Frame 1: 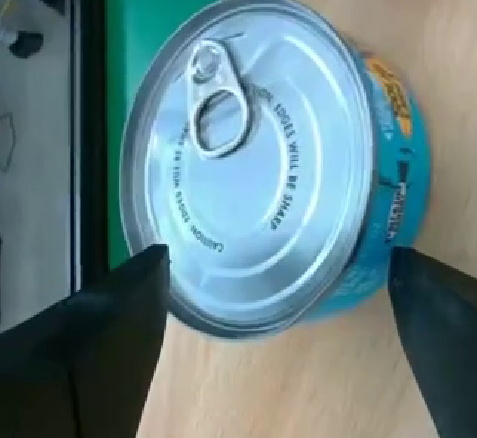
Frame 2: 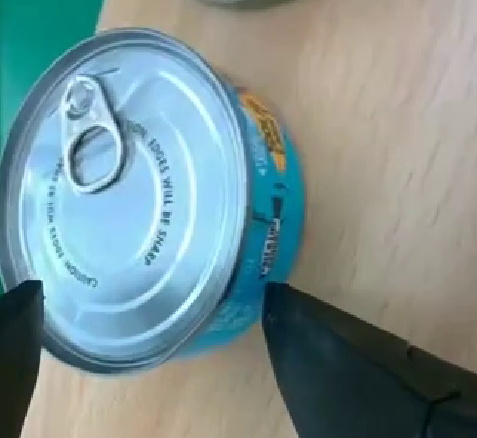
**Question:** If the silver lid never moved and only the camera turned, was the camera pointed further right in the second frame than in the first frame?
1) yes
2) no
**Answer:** 1)

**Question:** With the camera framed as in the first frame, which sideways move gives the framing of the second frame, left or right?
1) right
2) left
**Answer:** 1)

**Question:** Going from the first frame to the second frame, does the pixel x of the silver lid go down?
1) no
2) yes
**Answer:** 2)

